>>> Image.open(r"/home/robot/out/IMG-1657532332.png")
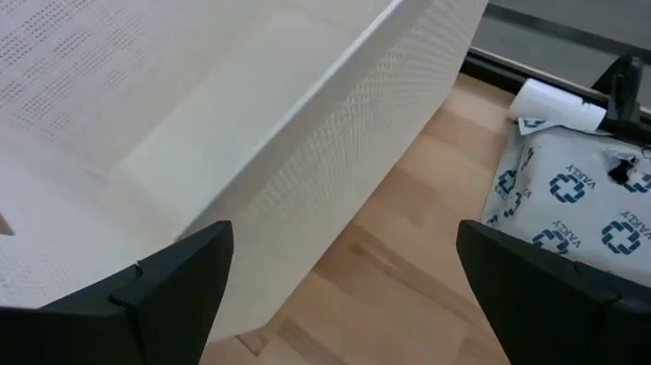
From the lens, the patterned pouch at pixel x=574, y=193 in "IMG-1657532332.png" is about twenty-seven centimetres away.
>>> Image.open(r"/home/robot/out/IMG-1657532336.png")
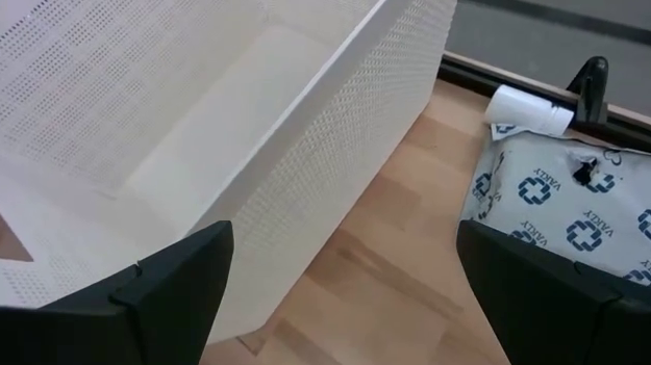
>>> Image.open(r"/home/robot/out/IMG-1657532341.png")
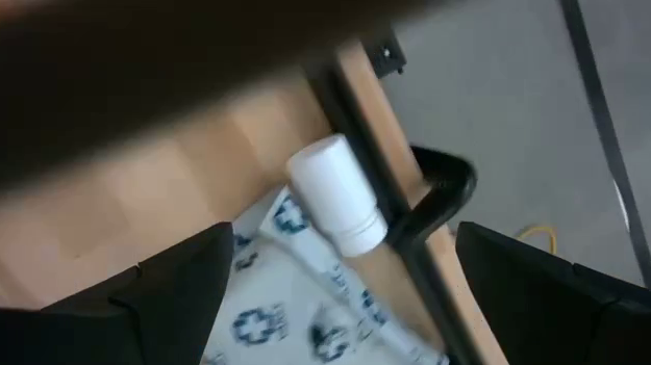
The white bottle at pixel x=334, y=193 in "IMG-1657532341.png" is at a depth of eighteen centimetres.
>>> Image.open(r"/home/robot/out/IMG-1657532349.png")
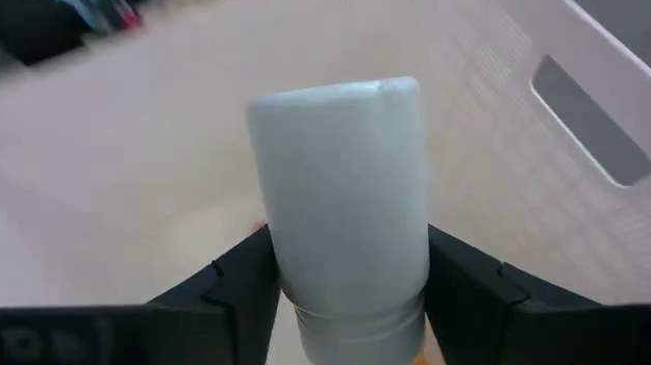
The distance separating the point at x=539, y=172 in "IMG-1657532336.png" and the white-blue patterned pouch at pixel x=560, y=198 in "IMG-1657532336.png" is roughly three centimetres.
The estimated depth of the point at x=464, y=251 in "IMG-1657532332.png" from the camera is ten centimetres.
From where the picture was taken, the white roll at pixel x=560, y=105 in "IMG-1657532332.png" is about thirty centimetres away.
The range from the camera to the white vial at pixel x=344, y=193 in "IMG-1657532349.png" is seven centimetres.
